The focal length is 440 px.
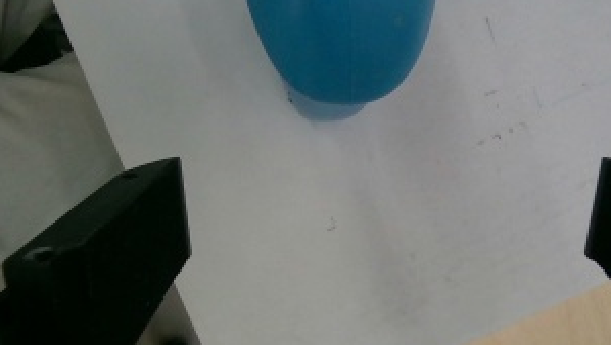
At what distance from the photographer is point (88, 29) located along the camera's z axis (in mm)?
270

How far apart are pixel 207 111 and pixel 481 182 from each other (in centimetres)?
17.7

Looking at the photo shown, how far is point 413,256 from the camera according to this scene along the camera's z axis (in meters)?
0.28

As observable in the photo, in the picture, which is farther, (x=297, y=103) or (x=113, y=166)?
(x=113, y=166)

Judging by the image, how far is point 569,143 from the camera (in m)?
0.27

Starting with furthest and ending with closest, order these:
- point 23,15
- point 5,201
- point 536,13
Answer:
1. point 23,15
2. point 5,201
3. point 536,13

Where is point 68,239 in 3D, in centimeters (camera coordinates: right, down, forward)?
(-3.4, 1.0, 6.8)

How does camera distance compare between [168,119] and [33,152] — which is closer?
[168,119]

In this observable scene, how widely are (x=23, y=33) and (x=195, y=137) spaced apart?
316 millimetres

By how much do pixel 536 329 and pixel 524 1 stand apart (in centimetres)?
21.6

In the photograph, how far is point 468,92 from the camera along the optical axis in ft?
0.89

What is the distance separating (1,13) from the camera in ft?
1.42

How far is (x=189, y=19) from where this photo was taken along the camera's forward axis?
0.27 meters

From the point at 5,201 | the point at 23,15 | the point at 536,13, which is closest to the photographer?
the point at 536,13

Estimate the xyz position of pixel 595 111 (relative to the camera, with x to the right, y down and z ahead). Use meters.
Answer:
(0.189, -0.040, 0.270)

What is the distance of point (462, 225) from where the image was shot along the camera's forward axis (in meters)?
0.28

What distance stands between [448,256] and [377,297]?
53 millimetres

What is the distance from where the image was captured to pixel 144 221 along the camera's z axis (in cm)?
8.3

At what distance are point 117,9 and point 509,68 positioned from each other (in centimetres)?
24.3

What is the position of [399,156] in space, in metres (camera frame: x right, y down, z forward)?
(0.060, -0.010, 0.275)

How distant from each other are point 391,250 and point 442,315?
0.06 m

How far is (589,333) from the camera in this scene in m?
0.29

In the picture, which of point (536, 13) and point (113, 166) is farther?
point (113, 166)
